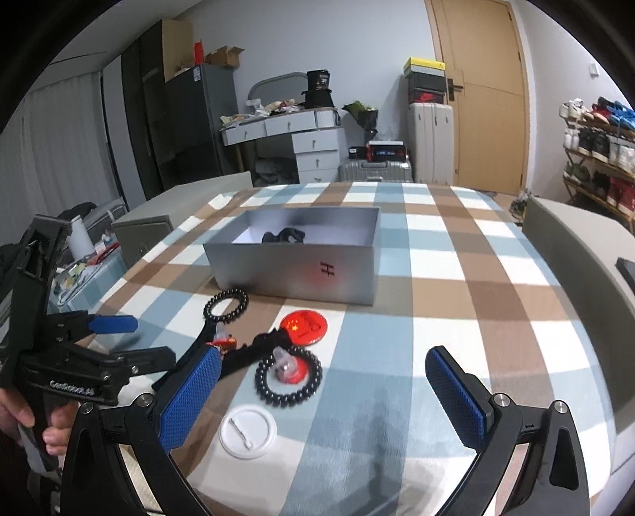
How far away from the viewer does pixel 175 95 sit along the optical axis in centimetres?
143.1

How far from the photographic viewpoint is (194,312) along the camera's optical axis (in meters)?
0.248

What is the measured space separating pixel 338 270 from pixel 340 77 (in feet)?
7.105

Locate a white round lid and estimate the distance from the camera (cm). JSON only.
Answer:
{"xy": [248, 431], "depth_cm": 13.7}

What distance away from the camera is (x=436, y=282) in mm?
245

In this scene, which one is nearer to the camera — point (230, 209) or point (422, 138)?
point (230, 209)

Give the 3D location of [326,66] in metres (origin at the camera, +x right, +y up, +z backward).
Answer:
(0.016, 1.798, -1.524)

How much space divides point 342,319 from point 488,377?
0.454 feet

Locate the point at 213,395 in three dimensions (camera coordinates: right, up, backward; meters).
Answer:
(-0.087, -0.095, -0.162)

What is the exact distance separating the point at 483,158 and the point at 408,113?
2.782ft

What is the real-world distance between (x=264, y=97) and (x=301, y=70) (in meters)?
0.413

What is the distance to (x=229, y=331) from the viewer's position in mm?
220

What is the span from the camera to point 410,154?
1.586m

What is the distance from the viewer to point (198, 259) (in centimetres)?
35.5

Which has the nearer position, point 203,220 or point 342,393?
point 342,393

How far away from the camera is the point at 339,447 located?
126 mm

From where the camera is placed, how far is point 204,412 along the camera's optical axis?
0.149 m

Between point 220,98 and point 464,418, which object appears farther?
point 220,98
